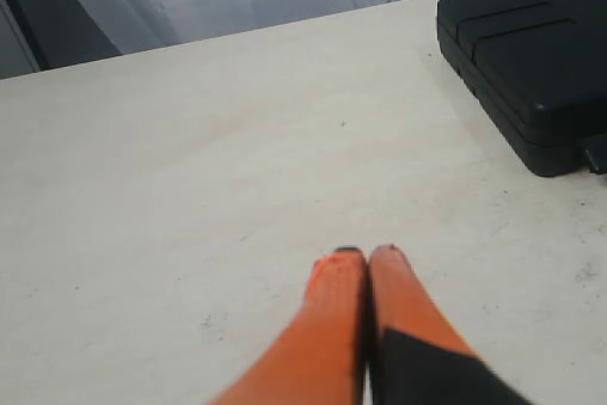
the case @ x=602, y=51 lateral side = right
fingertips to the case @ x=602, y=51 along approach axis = 29.8cm
